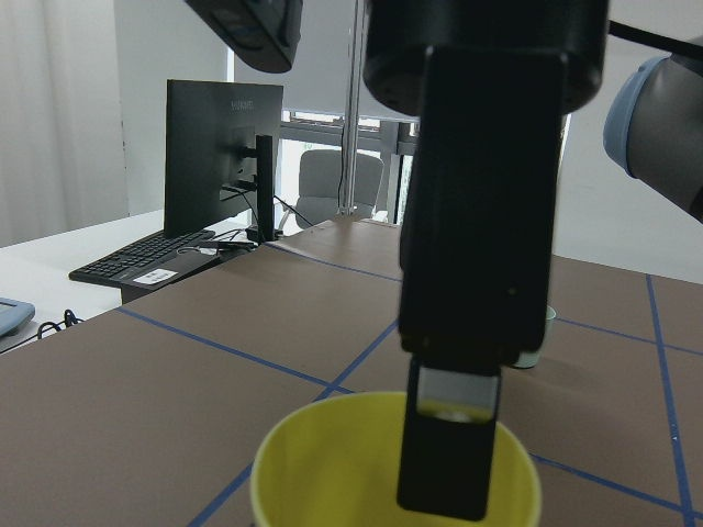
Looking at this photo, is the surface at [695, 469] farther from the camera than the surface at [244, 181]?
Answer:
no
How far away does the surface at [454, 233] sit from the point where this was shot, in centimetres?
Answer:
approx. 10.2 cm
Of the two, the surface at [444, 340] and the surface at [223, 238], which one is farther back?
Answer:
the surface at [223, 238]
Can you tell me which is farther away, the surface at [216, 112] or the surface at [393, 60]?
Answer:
the surface at [216, 112]
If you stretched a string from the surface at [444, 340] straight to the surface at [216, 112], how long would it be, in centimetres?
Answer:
approx. 107.2 cm
